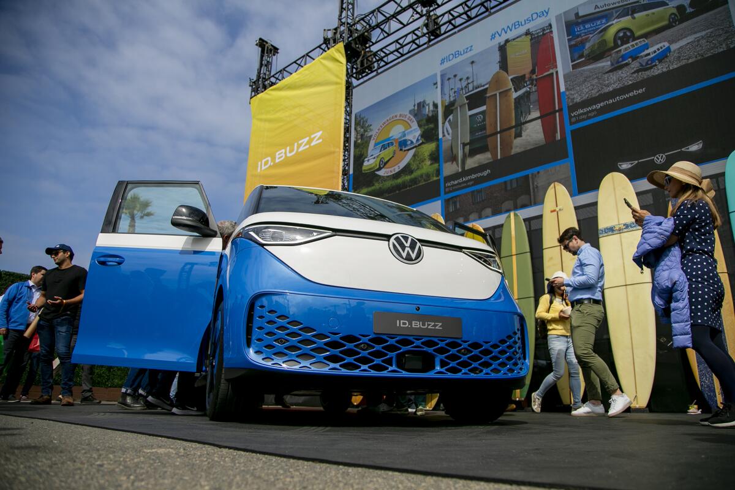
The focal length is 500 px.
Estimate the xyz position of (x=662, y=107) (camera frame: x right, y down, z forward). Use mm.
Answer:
(3097, -1444, 5215)

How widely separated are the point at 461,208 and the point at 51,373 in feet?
17.2

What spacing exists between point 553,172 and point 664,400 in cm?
273

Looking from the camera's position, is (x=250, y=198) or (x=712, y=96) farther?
(x=712, y=96)

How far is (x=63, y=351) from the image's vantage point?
4.61m

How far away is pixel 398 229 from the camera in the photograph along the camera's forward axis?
2406mm

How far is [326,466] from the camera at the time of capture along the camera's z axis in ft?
3.69

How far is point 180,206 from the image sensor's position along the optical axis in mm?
2805

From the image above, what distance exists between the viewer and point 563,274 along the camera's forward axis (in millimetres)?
5070

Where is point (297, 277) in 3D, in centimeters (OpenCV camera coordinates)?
(-29, 14, 210)

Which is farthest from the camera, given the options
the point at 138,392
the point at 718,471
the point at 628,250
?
the point at 628,250

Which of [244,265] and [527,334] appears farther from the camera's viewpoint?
[527,334]

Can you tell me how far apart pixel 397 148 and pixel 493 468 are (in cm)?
749

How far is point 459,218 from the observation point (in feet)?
22.9

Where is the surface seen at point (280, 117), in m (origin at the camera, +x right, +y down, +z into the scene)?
(-1.76, -2.57, 10.00)

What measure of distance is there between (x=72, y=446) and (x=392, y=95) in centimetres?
804

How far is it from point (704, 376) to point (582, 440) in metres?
3.51

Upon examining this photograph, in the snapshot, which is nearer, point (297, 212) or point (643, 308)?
point (297, 212)

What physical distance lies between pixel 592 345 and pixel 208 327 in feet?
9.37

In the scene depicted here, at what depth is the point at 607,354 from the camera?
5.26 meters

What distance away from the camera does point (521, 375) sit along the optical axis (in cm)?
241

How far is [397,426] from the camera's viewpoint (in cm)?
248

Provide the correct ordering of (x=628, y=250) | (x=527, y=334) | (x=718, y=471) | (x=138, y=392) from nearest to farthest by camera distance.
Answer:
(x=718, y=471), (x=527, y=334), (x=138, y=392), (x=628, y=250)
